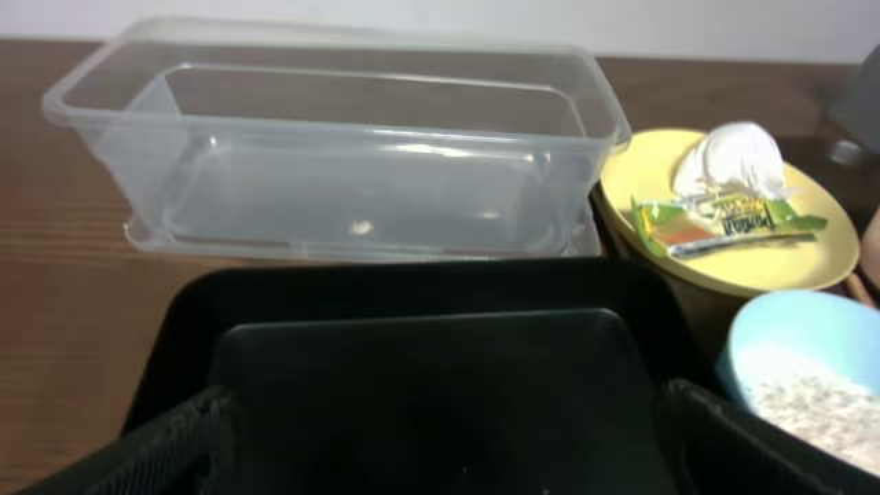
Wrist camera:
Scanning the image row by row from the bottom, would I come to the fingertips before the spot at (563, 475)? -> no
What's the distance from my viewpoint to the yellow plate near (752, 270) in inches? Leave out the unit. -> 12.4
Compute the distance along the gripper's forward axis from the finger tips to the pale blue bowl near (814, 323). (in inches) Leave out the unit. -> 5.2
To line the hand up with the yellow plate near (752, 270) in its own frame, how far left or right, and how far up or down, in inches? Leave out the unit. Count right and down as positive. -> (+8.7, +3.2)
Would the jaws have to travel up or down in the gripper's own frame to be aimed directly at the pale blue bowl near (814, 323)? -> down
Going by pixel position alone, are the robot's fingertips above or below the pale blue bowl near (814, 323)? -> below
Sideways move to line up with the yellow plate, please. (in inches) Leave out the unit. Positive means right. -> +8.7
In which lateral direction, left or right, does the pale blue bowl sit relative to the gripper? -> right
